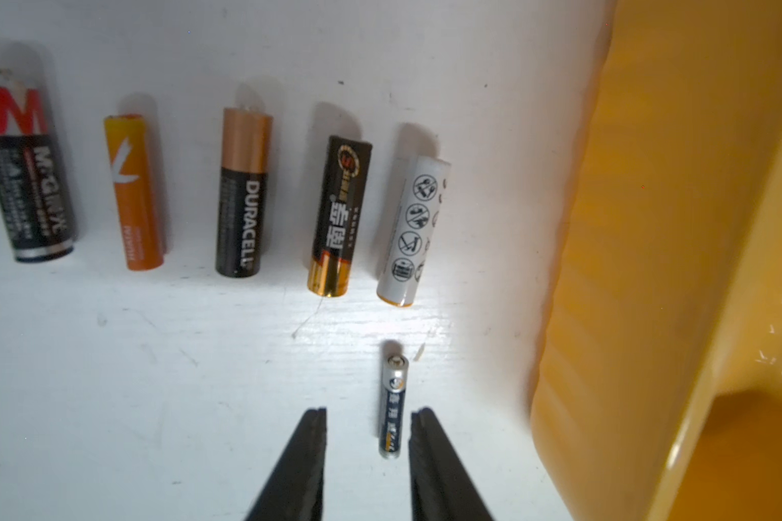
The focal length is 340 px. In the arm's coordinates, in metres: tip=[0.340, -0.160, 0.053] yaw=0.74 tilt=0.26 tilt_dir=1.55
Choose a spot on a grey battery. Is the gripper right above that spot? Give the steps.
Grey battery: pixel (397, 365)
Spot straight below the gripper: (353, 337)
Error right in the image ~ 0.016 m
Error up in the image ~ -0.009 m
Image right, in the arm's axes = (cos(yaw), sin(yaw)) = (cos(0.74), sin(0.74)) = (0.738, 0.674)
Image up, in the arm's axes = (-sin(yaw), cos(yaw)) = (-0.674, 0.738)
Move = error right * image right + error up * image up = 0.016 * (0.738, 0.674) + (-0.009) * (-0.674, 0.738) = (0.018, 0.004) m
New position = tip + move = (0.340, -0.160) + (0.018, 0.004) = (0.358, -0.156) m
Distance to move = sqrt(0.018**2 + 0.004**2) = 0.018 m
Lined up (within 0.02 m)? 0.018 < 0.02, so yes
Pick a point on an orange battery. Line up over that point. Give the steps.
Orange battery: pixel (123, 127)
Spot straight below the gripper: (353, 337)
Error right in the image ~ -0.064 m
Error up in the image ~ 0.075 m
Image right, in the arm's axes = (cos(yaw), sin(yaw)) = (cos(0.74), sin(0.74)) = (0.738, 0.674)
Image up, in the arm's axes = (-sin(yaw), cos(yaw)) = (-0.674, 0.738)
Move = error right * image right + error up * image up = -0.064 * (0.738, 0.674) + 0.075 * (-0.674, 0.738) = (-0.098, 0.012) m
New position = tip + move = (0.340, -0.160) + (-0.098, 0.012) = (0.242, -0.148) m
Distance to move = sqrt((-0.098)**2 + 0.012**2) = 0.099 m
Lined up already (within 0.02 m)? 0.099 >= 0.02, so no
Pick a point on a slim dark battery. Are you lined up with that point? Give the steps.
Slim dark battery: pixel (347, 161)
Spot straight below the gripper: (353, 337)
Error right in the image ~ -0.003 m
Error up in the image ~ 0.065 m
Image right, in the arm's axes = (cos(yaw), sin(yaw)) = (cos(0.74), sin(0.74)) = (0.738, 0.674)
Image up, in the arm's axes = (-sin(yaw), cos(yaw)) = (-0.674, 0.738)
Move = error right * image right + error up * image up = -0.003 * (0.738, 0.674) + 0.065 * (-0.674, 0.738) = (-0.046, 0.046) m
New position = tip + move = (0.340, -0.160) + (-0.046, 0.046) = (0.294, -0.114) m
Distance to move = sqrt((-0.046)**2 + 0.046**2) = 0.065 m
Lined up (within 0.02 m)? 0.065 >= 0.02, so no
